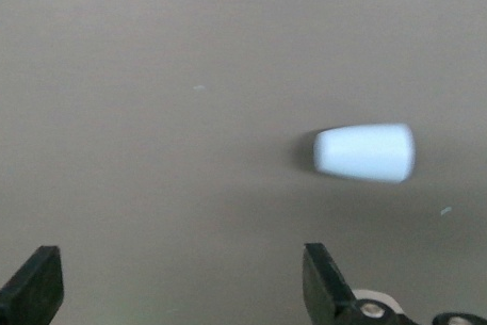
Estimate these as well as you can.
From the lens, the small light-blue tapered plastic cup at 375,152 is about 0.522 meters away.
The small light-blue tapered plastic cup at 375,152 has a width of 0.072 meters.
